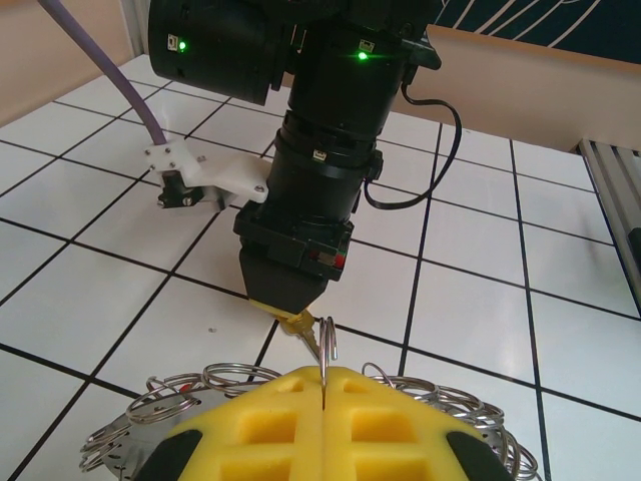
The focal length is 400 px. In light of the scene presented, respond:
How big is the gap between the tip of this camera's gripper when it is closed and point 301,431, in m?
0.029

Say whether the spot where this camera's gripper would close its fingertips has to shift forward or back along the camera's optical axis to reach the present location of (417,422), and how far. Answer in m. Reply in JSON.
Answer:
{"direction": "back", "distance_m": 0.026}

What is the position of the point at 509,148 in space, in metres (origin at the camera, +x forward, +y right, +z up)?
(0.545, 0.264, 0.130)

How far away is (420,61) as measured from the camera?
0.193 meters

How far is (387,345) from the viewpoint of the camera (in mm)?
303

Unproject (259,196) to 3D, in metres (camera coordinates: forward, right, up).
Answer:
(0.234, -0.035, 0.027)

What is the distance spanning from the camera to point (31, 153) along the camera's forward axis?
43.0 cm

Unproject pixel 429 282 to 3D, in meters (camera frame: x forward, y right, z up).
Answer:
(0.354, 0.099, -0.035)

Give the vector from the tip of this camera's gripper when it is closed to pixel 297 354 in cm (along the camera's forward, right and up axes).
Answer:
(19.7, -1.7, -4.8)

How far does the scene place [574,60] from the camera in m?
0.529

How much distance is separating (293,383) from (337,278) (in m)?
0.148

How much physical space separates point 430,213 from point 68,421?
357 mm

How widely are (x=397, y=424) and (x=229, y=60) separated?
0.175 m

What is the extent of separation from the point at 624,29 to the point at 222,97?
531mm

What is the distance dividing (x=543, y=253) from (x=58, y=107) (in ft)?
1.970

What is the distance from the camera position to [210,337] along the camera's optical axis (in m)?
0.293

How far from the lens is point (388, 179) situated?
18.20 inches

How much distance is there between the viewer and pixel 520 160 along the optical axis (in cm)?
52.2

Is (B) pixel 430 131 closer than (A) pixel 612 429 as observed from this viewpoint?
No

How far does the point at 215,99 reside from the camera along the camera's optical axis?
0.562m

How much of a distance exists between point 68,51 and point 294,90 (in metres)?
0.529

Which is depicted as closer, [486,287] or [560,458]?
[560,458]

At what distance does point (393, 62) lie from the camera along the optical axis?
186 mm

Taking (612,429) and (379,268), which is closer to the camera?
(612,429)

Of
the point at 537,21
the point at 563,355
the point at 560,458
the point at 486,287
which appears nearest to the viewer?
the point at 560,458

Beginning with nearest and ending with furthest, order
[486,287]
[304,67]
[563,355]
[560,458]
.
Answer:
1. [304,67]
2. [560,458]
3. [563,355]
4. [486,287]

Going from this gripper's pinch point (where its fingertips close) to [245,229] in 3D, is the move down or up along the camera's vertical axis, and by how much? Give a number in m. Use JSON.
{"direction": "up", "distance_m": 0.041}
